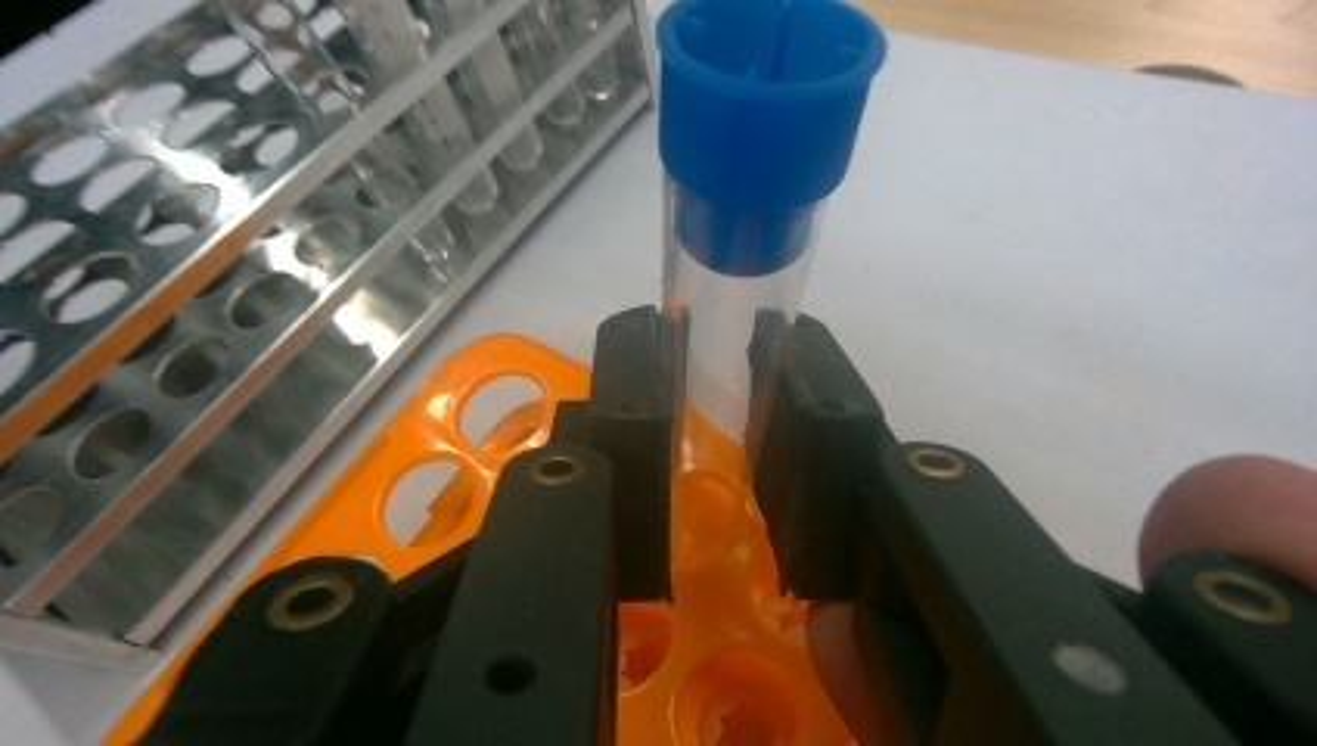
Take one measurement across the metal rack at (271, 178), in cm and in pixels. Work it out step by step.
True span ≈ 11.2 cm
Edge pixels: (65, 92), (382, 381)
Span in pixels = sqrt((382 - 65)^2 + (381 - 92)^2) = 429 px
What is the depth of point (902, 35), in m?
0.266
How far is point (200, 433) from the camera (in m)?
0.155
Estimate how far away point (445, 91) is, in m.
0.180
